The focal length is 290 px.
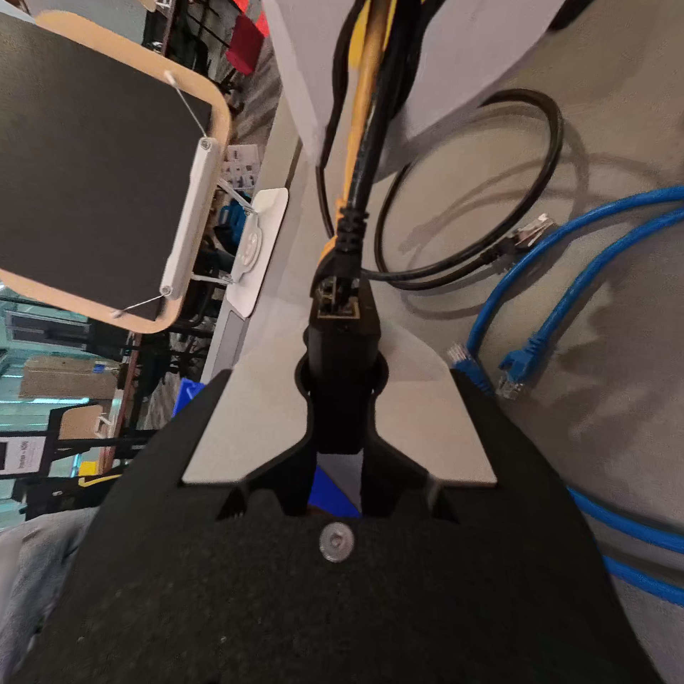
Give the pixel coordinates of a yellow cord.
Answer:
(364, 74)

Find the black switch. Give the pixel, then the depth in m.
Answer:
[342,333], 0.082 m

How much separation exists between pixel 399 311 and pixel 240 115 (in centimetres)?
452.4

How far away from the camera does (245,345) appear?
491 mm

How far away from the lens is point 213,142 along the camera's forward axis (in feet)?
1.167

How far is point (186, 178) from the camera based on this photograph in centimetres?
36.3

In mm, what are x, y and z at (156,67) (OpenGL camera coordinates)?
(-222, 328, -344)

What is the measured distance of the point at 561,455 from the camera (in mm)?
148

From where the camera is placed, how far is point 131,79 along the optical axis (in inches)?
13.39

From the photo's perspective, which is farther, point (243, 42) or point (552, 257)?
point (243, 42)

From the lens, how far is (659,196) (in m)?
0.129

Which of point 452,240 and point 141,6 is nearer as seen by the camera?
point 452,240

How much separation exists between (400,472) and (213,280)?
19.51 inches

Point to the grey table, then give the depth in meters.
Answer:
(610, 425), 0.136 meters

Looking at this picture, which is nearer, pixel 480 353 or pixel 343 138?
pixel 480 353

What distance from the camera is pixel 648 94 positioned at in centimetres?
14.6

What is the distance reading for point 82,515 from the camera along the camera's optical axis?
2.943 feet

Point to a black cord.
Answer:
(361, 177)

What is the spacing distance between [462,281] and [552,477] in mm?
166

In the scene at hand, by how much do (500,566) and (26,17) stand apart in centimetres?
63.1

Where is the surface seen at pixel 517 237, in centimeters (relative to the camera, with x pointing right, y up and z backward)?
(11.0, 6.5, -18.0)
